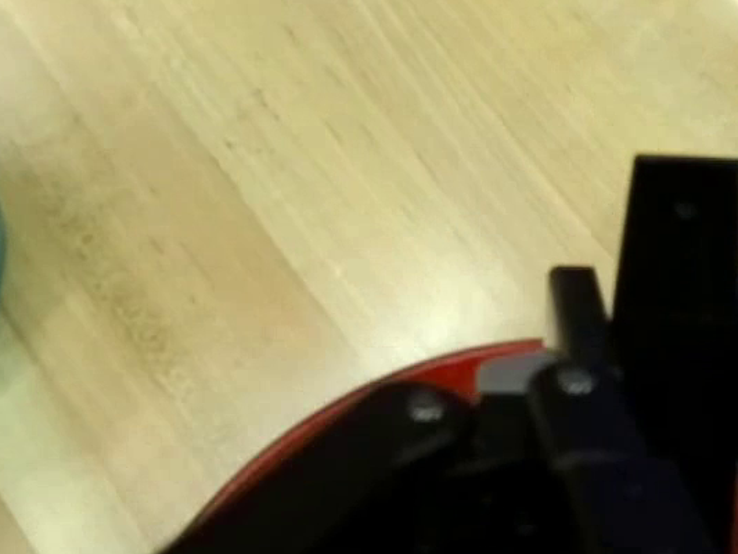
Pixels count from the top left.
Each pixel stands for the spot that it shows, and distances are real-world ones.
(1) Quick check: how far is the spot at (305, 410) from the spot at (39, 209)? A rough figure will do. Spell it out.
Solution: Eleven centimetres
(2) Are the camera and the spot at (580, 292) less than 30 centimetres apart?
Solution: Yes
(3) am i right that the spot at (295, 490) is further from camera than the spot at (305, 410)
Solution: No
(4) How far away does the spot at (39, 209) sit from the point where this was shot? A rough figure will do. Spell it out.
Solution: Thirty-four centimetres
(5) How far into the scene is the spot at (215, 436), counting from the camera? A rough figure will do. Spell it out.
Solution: Thirty-one centimetres
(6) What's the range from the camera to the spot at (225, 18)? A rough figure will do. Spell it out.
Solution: Thirty-five centimetres
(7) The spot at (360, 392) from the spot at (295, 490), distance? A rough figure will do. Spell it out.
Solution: Nineteen centimetres
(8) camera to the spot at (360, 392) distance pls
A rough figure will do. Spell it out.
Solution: Twenty-nine centimetres
